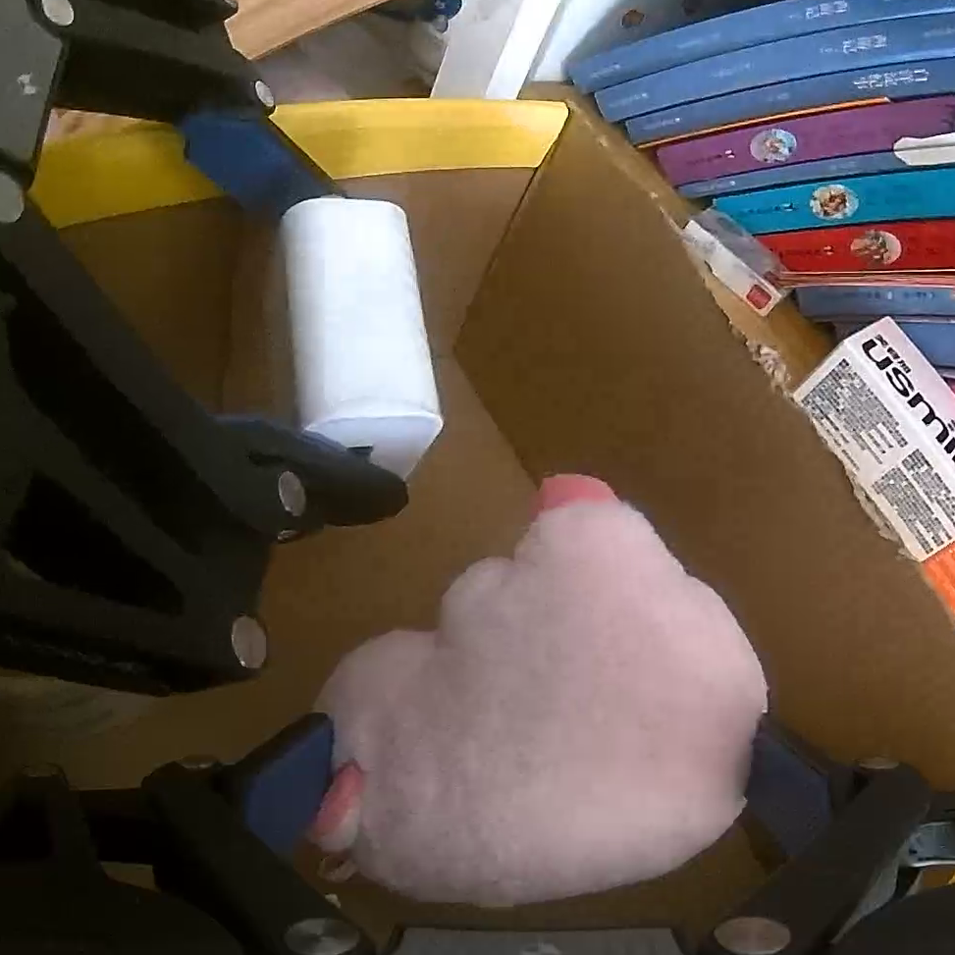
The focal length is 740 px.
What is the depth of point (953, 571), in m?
0.252
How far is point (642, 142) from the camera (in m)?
0.336
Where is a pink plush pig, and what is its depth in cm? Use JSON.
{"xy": [562, 740], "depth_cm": 11.6}
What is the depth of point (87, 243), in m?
0.137
